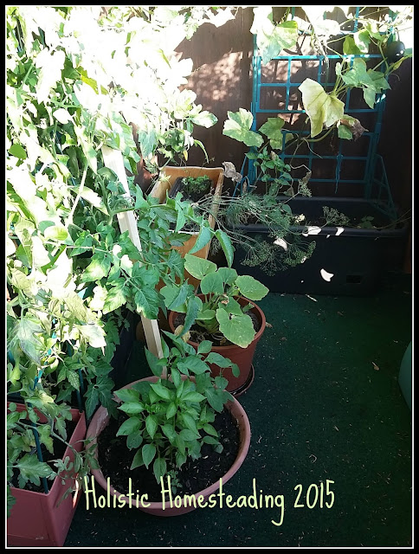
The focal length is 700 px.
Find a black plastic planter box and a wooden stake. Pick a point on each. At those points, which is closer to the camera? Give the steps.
Black plastic planter box: pixel (335, 252), depth ≈ 275.5 cm
Wooden stake: pixel (133, 235), depth ≈ 193.7 cm
Depths: 193.7 < 275.5
Closer to the camera: wooden stake
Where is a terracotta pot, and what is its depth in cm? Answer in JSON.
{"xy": [206, 493], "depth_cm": 187.8}
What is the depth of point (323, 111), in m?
2.586
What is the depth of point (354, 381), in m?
2.417
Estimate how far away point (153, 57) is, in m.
1.654
